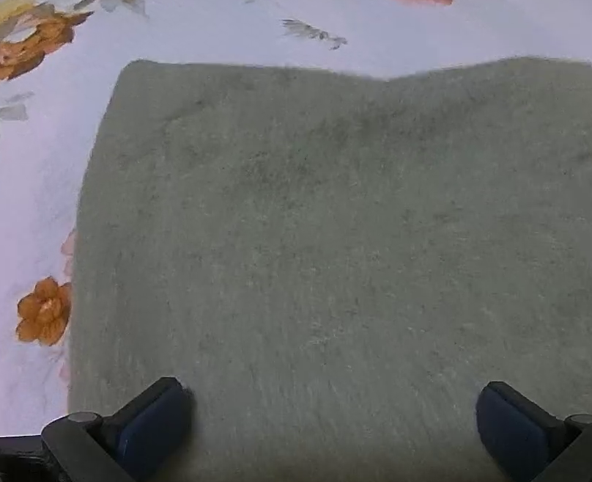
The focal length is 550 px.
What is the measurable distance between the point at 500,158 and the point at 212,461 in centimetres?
15.6

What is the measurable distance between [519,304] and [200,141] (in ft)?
0.45

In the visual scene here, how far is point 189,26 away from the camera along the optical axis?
0.40 metres

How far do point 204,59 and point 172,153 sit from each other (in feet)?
0.55

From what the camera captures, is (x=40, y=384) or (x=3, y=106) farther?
(x=3, y=106)

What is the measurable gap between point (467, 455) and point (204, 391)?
0.243 ft

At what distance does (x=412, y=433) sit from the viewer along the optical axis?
13.6cm

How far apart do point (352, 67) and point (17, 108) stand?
23.0cm

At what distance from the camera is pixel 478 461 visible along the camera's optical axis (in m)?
0.13

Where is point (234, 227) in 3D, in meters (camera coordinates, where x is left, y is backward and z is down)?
(0.022, -0.194, -0.005)

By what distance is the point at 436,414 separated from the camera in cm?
13.9

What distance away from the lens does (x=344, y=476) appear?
0.13m

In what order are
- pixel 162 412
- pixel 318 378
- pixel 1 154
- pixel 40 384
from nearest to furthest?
1. pixel 162 412
2. pixel 318 378
3. pixel 40 384
4. pixel 1 154

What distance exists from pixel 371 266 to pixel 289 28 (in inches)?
10.40

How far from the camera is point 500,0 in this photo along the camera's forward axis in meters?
0.42

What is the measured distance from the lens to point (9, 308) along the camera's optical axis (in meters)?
0.21

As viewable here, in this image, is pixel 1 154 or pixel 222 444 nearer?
pixel 222 444

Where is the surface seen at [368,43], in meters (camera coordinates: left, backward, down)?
(-0.049, -0.362, -0.137)

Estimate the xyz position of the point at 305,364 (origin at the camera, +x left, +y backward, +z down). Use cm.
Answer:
(-0.2, -15.2, 3.5)

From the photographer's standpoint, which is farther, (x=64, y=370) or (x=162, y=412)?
(x=64, y=370)

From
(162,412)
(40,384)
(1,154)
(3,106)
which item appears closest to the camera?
(162,412)

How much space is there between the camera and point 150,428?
0.382 ft

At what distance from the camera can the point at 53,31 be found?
424 millimetres
